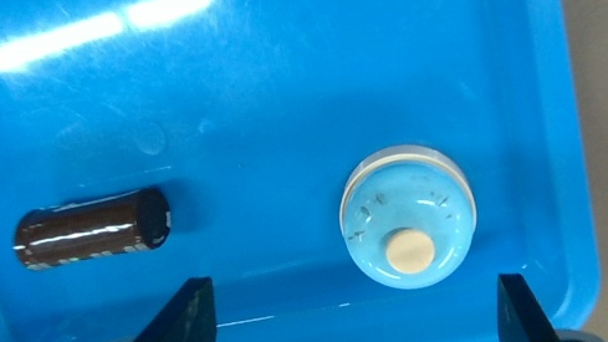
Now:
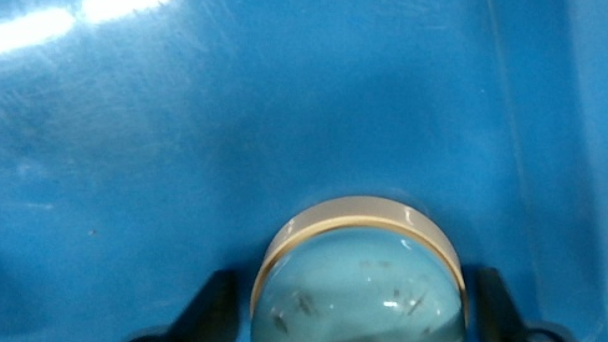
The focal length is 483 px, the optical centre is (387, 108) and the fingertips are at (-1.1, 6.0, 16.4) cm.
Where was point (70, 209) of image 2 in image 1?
[229, 151]
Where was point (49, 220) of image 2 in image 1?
[215, 158]
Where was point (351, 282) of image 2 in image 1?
[406, 187]
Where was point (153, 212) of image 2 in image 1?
[278, 153]
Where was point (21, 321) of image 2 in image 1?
[195, 221]
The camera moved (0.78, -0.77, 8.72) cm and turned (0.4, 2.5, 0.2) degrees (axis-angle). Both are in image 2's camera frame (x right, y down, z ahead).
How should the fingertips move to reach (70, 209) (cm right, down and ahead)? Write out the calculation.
Same point in image 1: (229, 151)
Lens distortion: small
Without the rotation = (229, 151) rotated by (-0.4, -2.5, -0.2) degrees = (205, 156)
Shift in x = 205 − 70 = 135 px
Pixels from centre = 205 − 387 = -182 px
Depth = (focal length × move right − pixels from centre × move ahead) ÷ shift = (483 × 0.78 − (-182) × 8.72) ÷ 135 = (376.74 − (-1587.04)) ÷ 135 = 1963.78 ÷ 135 = 14.5 cm
Right of the camera = (x − centre x) × depth ÷ focal length = (70 − 387) × 14.5 ÷ 483 = -9.5 cm
Down from the camera = (y − centre y) × depth ÷ focal length = (209 − 108) × 14.5 ÷ 483 = 3.0 cm
From the fingertips = (right, down, depth) − fingertips = (-9.5, 3.0, 14.5) − (-1.1, 6.0, 16.4) = (-8.4, -3.0, -1.9) cm
Would closing now pinch that exact spot? no
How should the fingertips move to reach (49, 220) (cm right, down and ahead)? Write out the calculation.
Same point in image 1: (215, 158)
Lens distortion: small
Without the rotation = (215, 158) rotated by (-0.4, -2.5, -0.2) degrees = (191, 163)
Shift in x = 191 − 49 = 142 px
Pixels from centre = 191 − 387 = -196 px
Depth = (focal length × move right − pixels from centre × move ahead) ÷ shift = (483 × 0.78 − (-196) × 8.72) ÷ 142 = (376.74 − (-1709.12)) ÷ 142 = 2085.86 ÷ 142 = 14.7 cm
Right of the camera = (x − centre x) × depth ÷ focal length = (49 − 387) × 14.7 ÷ 483 = -10.3 cm
Down from the camera = (y − centre y) × depth ÷ focal length = (220 − 108) × 14.7 ÷ 483 = 3.4 cm
From the fingertips = (right, down, depth) − fingertips = (-10.3, 3.4, 14.7) − (-1.1, 6.0, 16.4) = (-9.2, -2.6, -1.7) cm
Would closing now pinch that exact spot? no
